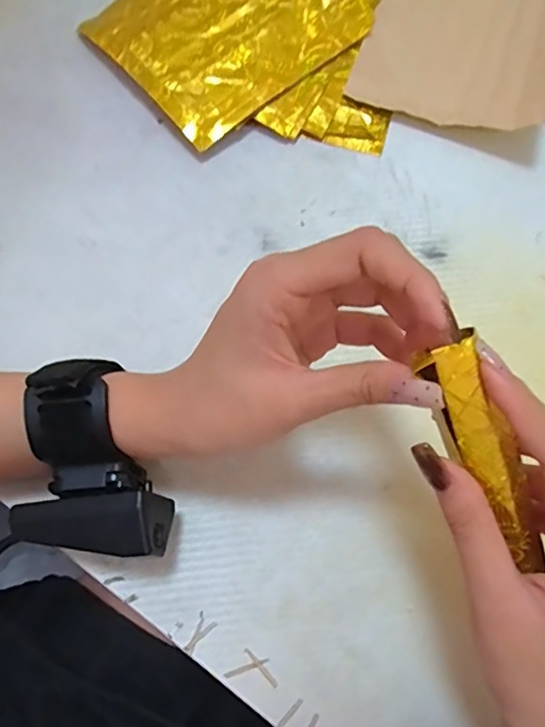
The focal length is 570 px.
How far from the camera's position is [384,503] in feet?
0.982

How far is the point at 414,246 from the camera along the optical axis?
1.169 feet

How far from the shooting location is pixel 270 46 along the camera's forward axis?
0.389 meters

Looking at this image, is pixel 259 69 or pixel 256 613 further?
pixel 259 69

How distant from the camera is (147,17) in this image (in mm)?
395

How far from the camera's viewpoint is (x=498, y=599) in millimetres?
191

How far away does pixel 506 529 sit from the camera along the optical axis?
0.214 meters

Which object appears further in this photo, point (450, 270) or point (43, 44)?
point (43, 44)

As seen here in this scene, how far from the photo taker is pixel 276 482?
30.9 centimetres

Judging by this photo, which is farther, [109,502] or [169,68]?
[169,68]

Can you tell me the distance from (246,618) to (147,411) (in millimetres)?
122

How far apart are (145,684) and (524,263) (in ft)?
1.213

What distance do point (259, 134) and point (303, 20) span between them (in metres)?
0.082

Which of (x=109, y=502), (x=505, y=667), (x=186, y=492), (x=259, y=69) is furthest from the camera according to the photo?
(x=259, y=69)

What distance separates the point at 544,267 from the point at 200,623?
0.290 meters

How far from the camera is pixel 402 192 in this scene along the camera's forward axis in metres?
0.371

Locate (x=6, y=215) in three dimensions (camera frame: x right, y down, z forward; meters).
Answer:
(-0.160, -0.088, 0.369)

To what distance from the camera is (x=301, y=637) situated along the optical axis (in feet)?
0.911

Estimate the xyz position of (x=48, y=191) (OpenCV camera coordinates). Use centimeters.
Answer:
(-13.8, -10.5, 37.6)

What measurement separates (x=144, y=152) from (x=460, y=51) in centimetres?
22.4

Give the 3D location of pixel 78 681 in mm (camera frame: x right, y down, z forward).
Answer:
(-126, 207, 359)

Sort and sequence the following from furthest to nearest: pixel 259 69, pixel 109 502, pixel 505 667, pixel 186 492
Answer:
pixel 259 69 > pixel 186 492 > pixel 109 502 > pixel 505 667

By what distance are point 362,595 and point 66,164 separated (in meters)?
0.317
